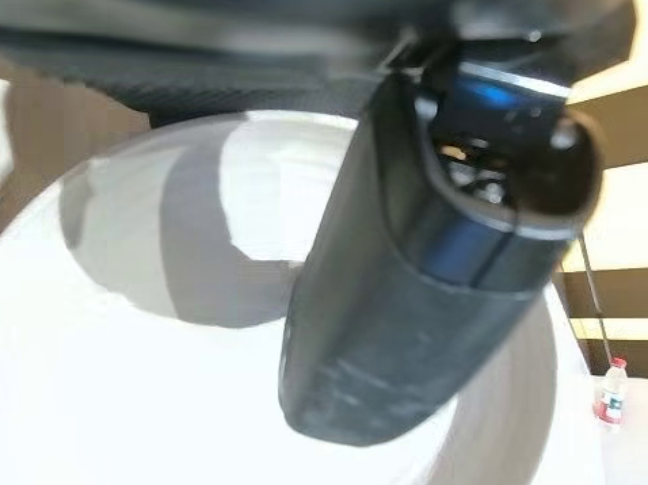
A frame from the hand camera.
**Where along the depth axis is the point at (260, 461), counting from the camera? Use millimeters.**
Somewhere near 151 millimeters.

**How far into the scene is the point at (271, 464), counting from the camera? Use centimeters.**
The depth is 15 centimeters.

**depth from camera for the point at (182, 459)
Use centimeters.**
Looks like 15 centimeters.

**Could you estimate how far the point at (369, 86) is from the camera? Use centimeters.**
Close to 9 centimeters.

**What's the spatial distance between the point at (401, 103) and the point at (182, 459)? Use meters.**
approx 0.15 meters

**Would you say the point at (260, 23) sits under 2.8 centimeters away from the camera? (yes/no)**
No

